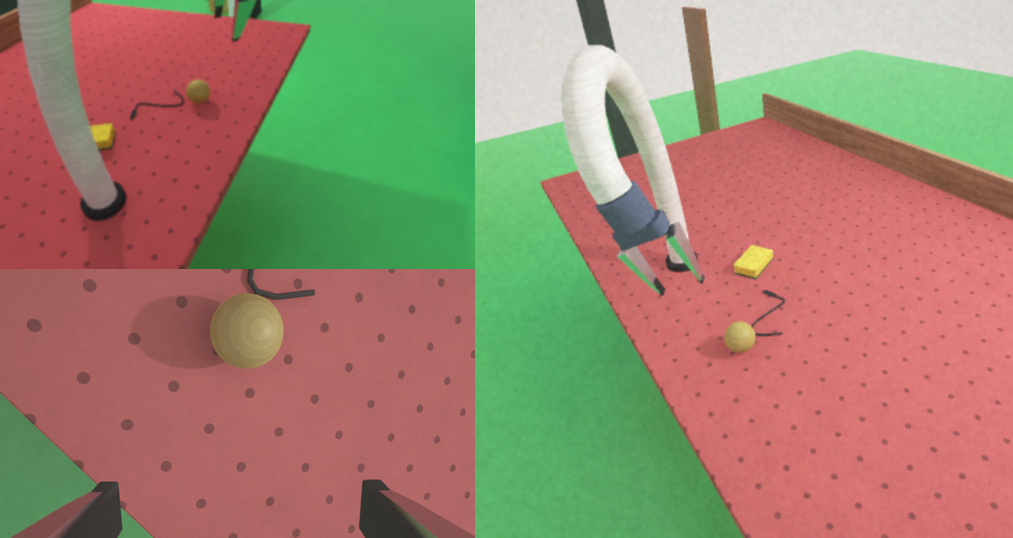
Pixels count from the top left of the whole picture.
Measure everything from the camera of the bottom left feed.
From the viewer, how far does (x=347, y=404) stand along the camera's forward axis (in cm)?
39.4

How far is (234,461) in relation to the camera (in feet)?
1.164

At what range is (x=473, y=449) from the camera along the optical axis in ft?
1.569

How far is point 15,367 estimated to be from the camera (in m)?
0.277

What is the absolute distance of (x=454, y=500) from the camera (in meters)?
0.479

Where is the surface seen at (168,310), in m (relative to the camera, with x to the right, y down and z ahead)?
(-0.064, -0.087, 0.312)

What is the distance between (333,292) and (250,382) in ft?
0.446

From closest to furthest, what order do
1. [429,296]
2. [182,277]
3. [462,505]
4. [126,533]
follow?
[182,277] → [429,296] → [462,505] → [126,533]

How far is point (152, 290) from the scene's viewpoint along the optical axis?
305 millimetres

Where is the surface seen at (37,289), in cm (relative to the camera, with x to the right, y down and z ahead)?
(-16.3, -9.3, 27.5)

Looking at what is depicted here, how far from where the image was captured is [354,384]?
394 millimetres

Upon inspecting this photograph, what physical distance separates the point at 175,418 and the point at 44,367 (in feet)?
0.395

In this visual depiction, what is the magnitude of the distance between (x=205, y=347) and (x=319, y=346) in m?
0.129

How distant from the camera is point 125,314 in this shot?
30.0 cm

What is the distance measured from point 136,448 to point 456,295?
0.430 metres

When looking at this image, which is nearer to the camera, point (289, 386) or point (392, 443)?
point (289, 386)

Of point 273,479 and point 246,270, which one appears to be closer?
point 246,270
